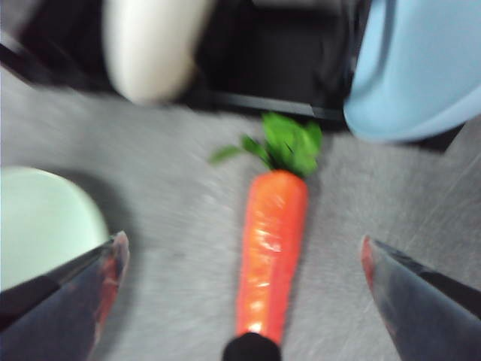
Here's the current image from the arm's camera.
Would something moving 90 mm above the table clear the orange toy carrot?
yes
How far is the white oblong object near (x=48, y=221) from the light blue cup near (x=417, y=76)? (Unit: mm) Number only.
298
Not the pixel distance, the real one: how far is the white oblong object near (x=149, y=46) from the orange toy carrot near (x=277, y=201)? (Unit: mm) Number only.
117
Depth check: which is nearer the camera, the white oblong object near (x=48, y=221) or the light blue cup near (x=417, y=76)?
light blue cup
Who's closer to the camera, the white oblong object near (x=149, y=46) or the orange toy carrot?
white oblong object
